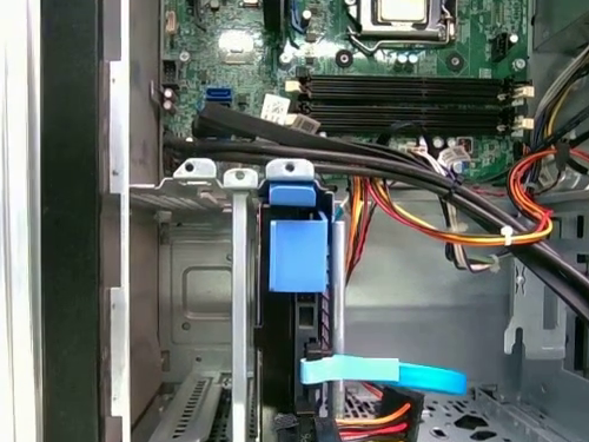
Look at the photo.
Query: Depth estimate for point [588, 364], please.
A: 67.8 centimeters
B: 141.0 centimeters
C: 15.6 centimeters
D: 32.6 centimeters
Result: D
Query: Depth estimate for point [80, 92], please.
A: 10.5 centimeters
B: 15.0 centimeters
Result: B
Query: Depth estimate for point [134, 354], please.
A: 23.7 centimeters
B: 49.7 centimeters
C: 104.3 centimeters
D: 11.3 centimeters
Result: A
Query: Depth estimate for point [121, 344], please.
A: 7.1 centimeters
B: 15.5 centimeters
Result: B
Query: Depth estimate for point [87, 25], please.
A: 7.5 centimeters
B: 15.1 centimeters
Result: B
Query: Depth estimate for point [246, 410], please.
A: 17.0 centimeters
B: 9.5 centimeters
C: 30.5 centimeters
D: 54.8 centimeters
Result: A
Query: In this picture, how far from the camera is point [523, 172]?
A: 15.5 centimeters
B: 113.2 centimeters
C: 58.3 centimeters
D: 30.1 centimeters
Result: D
Query: How far is point [246, 410] to point [134, 354]?
A: 9.4 centimeters
B: 1.1 centimeters
C: 2.3 centimeters
D: 4.6 centimeters
Result: A
